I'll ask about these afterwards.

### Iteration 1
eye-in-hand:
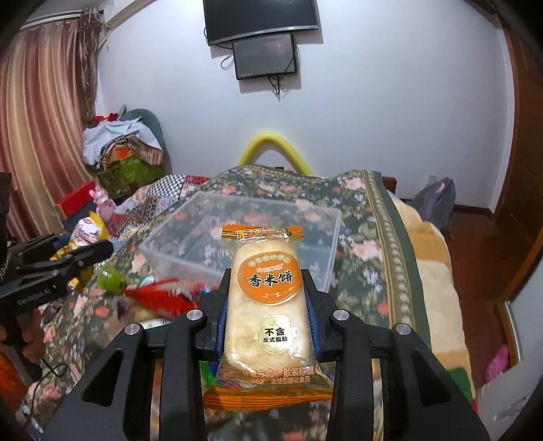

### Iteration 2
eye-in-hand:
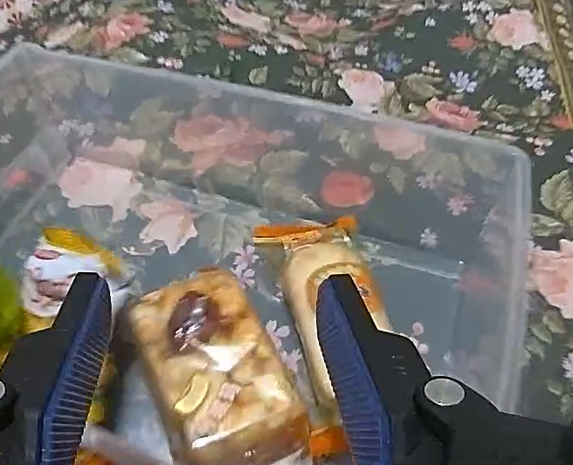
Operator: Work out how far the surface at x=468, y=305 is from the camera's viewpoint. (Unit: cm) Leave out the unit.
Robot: 22.8
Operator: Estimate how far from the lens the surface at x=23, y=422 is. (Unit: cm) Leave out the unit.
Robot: 6.9
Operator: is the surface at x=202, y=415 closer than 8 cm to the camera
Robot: no
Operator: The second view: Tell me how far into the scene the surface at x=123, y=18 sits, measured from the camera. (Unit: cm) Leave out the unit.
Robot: 39.9
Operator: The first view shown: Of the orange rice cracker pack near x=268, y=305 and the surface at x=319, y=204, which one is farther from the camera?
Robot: surface at x=319, y=204
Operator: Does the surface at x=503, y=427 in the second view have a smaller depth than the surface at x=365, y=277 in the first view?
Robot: yes
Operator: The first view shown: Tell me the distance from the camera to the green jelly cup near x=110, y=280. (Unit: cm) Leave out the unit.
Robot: 28.4
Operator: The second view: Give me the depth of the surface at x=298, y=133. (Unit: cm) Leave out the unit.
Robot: 23.2
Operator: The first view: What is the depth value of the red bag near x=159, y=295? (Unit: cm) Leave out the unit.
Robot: 17.5
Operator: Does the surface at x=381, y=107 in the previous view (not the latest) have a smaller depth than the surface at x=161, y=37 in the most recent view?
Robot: no
